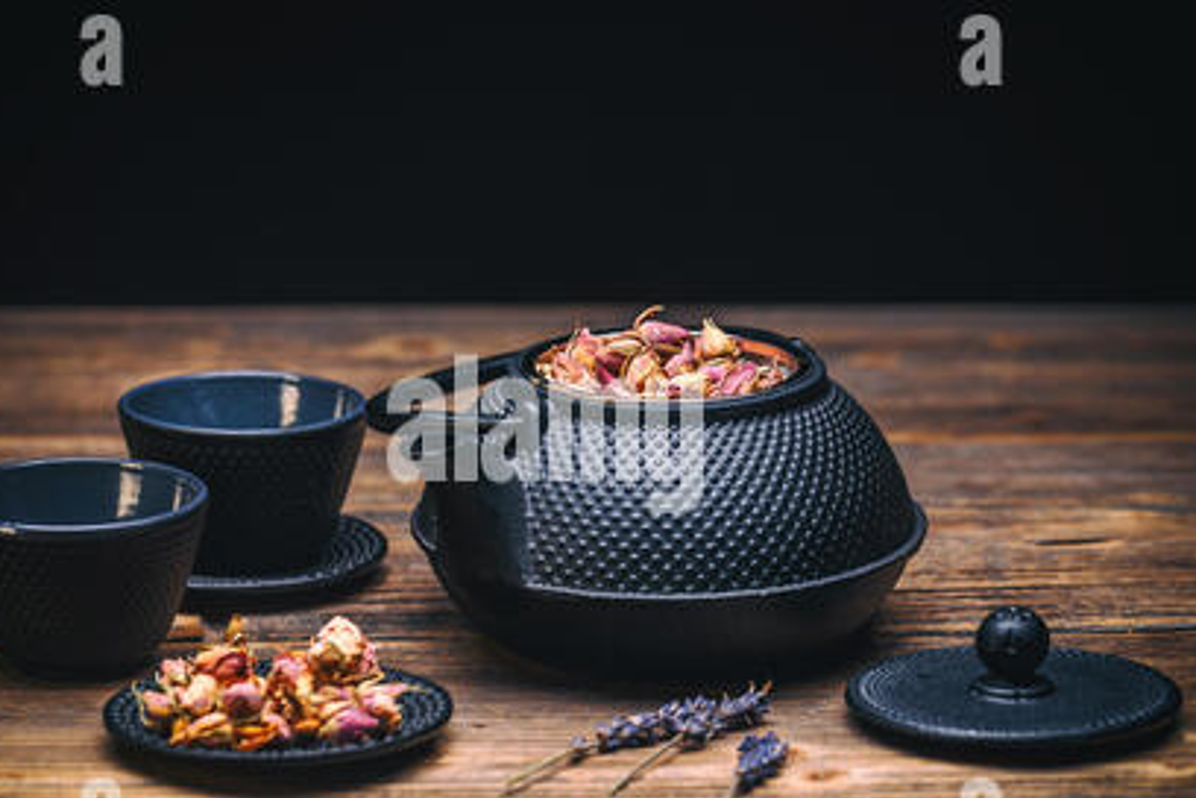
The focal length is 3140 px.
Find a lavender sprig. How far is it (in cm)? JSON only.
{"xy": [655, 731], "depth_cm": 87.8}
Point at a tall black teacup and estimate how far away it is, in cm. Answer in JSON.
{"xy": [253, 462], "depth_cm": 96.5}
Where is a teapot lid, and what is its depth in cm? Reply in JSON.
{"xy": [1015, 693], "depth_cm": 87.9}
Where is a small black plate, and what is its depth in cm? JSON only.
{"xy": [294, 755], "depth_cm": 84.3}
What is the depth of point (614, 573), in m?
0.885
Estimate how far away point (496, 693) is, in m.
0.915
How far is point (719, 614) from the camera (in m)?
0.886
